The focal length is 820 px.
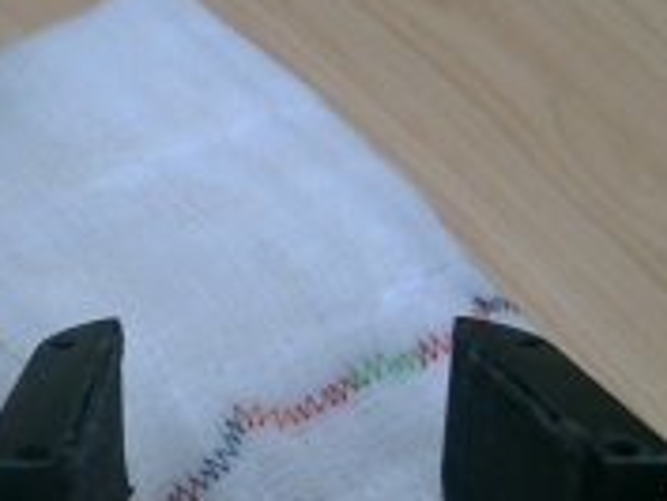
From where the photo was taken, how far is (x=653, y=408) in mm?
195

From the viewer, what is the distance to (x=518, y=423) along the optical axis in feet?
0.277

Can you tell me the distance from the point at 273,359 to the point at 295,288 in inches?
0.70

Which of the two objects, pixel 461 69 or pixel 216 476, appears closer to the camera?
pixel 216 476

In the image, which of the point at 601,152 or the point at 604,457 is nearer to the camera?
the point at 604,457

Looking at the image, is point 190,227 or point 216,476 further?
point 190,227

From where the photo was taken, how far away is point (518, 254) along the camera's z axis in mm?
213

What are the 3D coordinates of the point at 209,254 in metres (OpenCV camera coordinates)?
(-0.027, 0.001, 0.174)

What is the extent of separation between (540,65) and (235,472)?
0.167 meters

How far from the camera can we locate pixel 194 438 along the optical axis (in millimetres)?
145

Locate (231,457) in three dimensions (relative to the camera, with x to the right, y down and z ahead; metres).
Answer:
(-0.019, 0.038, 0.146)

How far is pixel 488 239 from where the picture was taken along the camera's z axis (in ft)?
0.701

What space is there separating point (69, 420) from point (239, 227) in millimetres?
108

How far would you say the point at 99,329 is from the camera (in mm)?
95

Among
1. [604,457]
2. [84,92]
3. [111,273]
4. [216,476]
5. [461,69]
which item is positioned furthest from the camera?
[461,69]

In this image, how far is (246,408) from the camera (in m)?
0.154

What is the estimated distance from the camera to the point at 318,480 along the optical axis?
149 millimetres

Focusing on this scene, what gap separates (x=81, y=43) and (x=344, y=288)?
9.7cm

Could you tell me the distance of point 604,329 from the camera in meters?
0.205

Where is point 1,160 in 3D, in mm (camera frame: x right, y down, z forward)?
(-76, -21, 180)

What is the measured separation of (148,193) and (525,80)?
0.410 feet

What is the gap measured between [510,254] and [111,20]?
4.68 inches

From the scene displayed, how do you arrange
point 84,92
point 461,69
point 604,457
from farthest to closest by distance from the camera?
point 461,69 → point 84,92 → point 604,457
